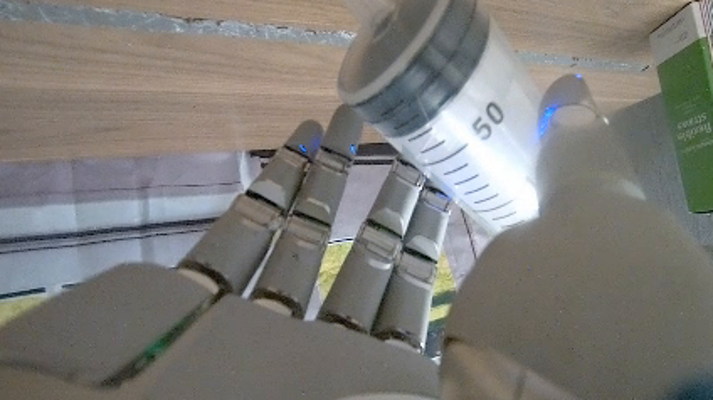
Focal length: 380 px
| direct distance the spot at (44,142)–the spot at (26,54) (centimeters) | 16 |
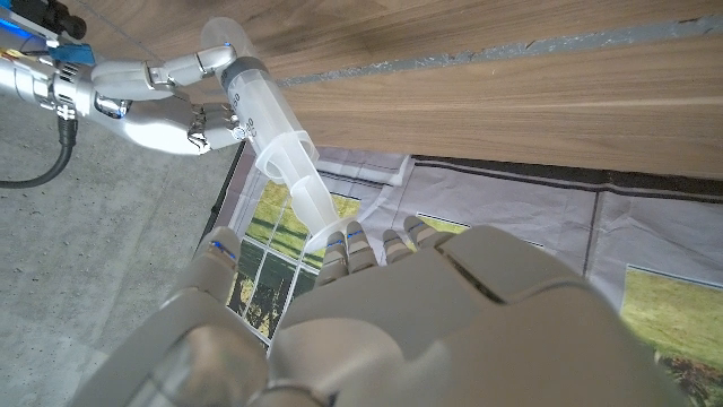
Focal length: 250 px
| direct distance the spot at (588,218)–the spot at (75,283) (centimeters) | 121 |
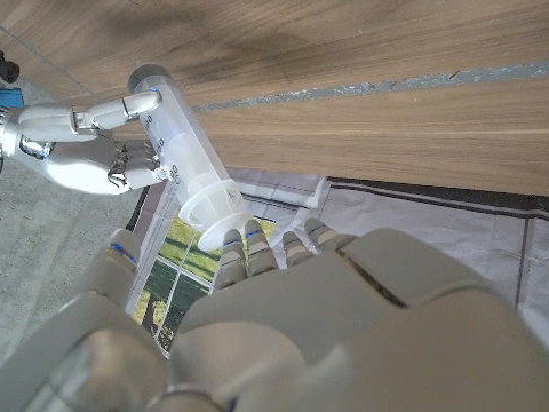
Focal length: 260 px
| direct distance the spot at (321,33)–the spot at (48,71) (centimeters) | 65 |
